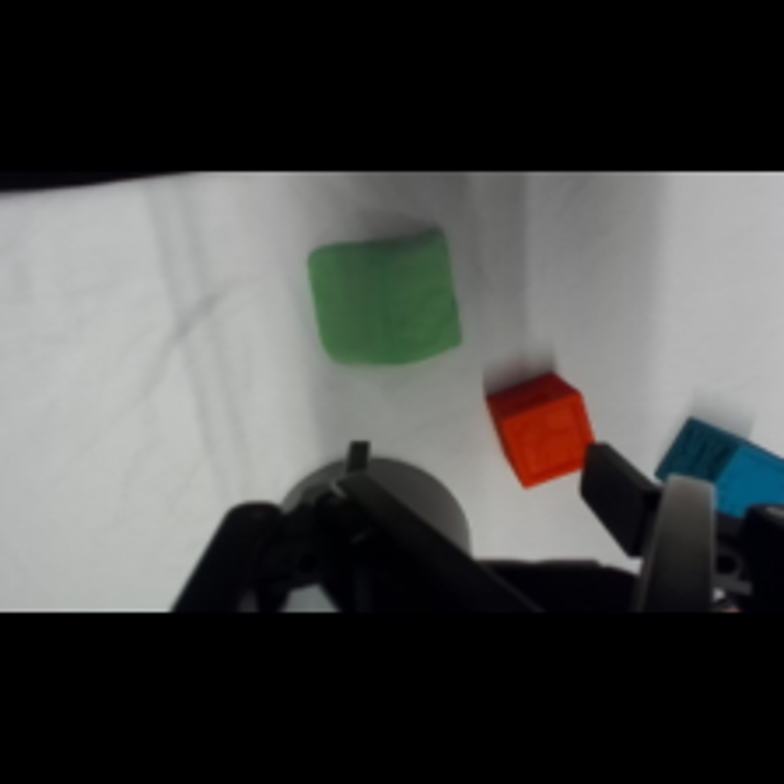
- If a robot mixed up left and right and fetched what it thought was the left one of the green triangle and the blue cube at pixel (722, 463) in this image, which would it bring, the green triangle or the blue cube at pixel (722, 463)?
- The blue cube
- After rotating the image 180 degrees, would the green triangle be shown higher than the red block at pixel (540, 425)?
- No
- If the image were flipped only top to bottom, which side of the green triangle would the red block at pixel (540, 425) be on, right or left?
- Right
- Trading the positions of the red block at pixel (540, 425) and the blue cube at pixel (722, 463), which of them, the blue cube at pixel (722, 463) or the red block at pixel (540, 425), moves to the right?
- The red block
